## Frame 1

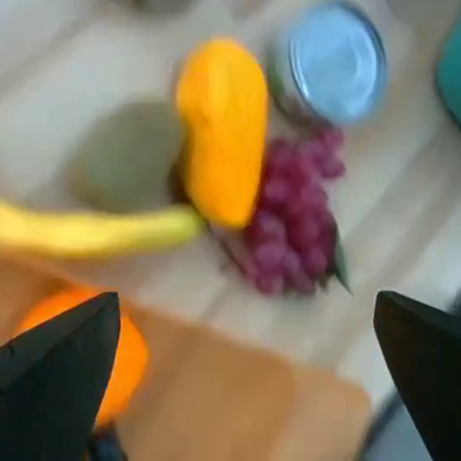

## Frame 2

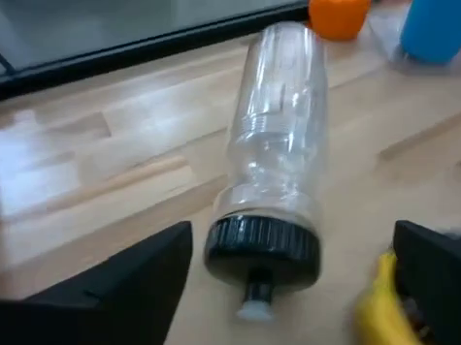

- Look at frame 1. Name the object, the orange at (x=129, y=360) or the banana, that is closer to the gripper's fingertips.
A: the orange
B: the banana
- A
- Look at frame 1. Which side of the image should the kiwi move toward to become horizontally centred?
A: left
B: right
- B
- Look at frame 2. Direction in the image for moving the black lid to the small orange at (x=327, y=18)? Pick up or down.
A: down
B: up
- B
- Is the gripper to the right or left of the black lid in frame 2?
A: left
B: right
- B
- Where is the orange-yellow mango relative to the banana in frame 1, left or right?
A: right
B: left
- A
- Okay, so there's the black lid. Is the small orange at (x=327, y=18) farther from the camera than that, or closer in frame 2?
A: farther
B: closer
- A
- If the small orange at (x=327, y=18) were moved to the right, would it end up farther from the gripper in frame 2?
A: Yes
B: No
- A
